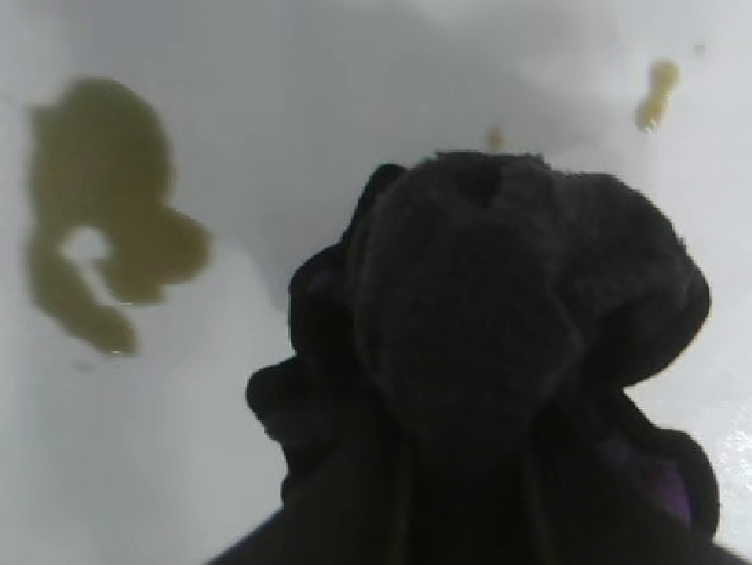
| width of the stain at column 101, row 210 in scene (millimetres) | 46 |
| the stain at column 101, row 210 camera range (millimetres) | 197 |
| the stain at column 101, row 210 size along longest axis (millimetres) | 78 |
